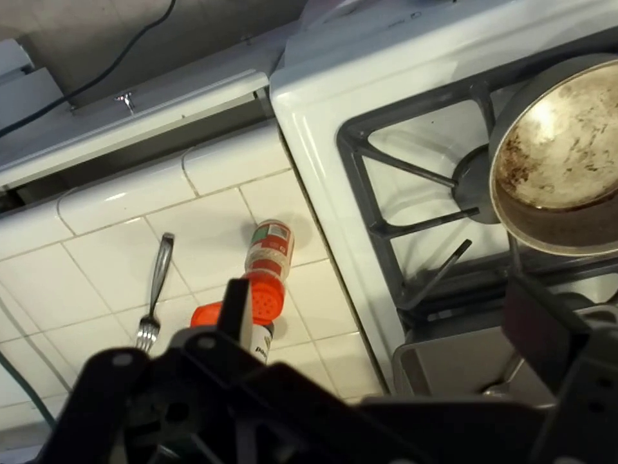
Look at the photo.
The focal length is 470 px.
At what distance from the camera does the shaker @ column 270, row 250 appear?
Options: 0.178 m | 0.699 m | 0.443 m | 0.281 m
0.443 m
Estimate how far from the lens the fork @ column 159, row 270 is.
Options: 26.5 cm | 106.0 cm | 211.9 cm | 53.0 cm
53.0 cm
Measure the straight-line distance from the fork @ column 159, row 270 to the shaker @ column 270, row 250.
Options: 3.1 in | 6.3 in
6.3 in
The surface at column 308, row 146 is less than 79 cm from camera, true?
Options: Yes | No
Yes
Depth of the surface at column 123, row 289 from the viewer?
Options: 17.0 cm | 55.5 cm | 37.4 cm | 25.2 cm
55.5 cm
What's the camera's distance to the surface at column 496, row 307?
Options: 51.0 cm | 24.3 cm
51.0 cm
